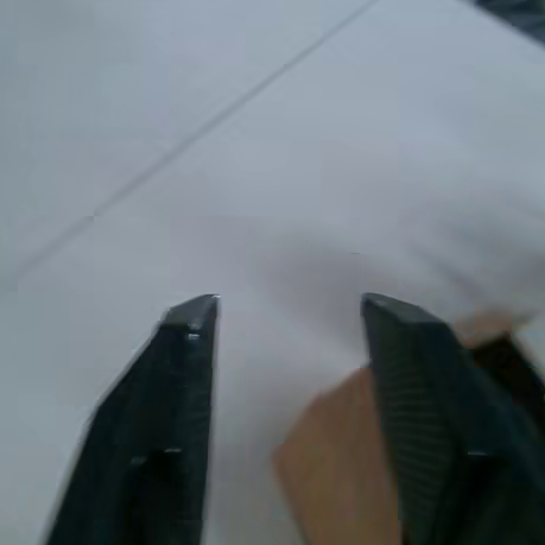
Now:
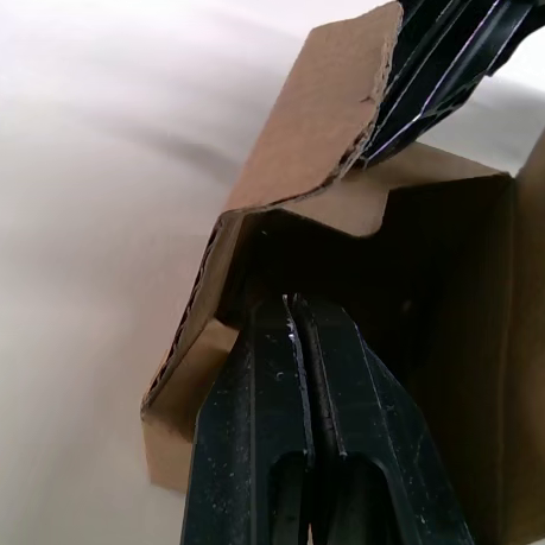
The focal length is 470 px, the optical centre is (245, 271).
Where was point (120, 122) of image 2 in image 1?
[332, 259]
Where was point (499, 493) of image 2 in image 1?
on the gripper
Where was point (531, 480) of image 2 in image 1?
on the gripper
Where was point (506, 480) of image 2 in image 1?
on the gripper
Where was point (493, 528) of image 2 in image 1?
on the gripper
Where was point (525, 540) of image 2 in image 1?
on the gripper
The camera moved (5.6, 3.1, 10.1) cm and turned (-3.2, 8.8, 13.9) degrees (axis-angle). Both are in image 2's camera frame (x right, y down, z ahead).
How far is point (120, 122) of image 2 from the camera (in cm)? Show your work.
Same point in image 1: (332, 259)
Lens distortion: small
Without the rotation = (332, 259) rotated by (3.2, -8.8, -13.9) degrees = (251, 222)
Parallax in x = 251 - 120 = 131 px
Pixels from centre = 251 - 245 = 6 px
Depth = (focal length × move right - pixels from centre × move ahead) / parallax = (470 × 5.6 - 6 × 10.1) / 131 = (2632 - 60.6) / 131 = 2571.4 / 131 = 19.6 cm
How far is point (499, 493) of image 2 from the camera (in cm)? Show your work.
Same point in image 1: it moves with the camera, so can't triangulate
Depth by eye ≈ 6.8 cm
